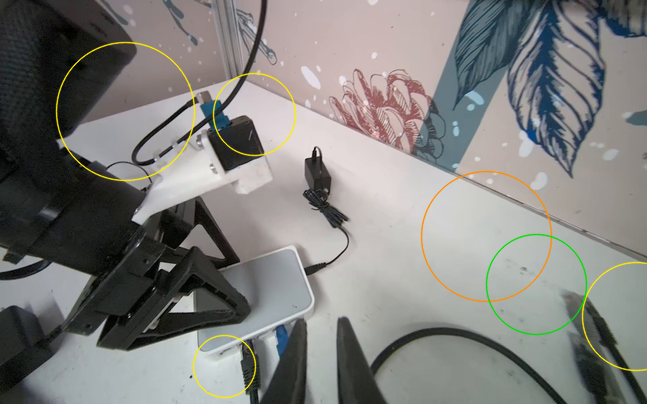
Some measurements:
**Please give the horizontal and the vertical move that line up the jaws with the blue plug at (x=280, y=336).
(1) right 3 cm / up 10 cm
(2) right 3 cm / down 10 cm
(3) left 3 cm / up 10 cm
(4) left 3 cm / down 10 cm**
4

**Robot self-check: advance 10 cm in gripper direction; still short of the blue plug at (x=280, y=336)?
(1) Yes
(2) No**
2

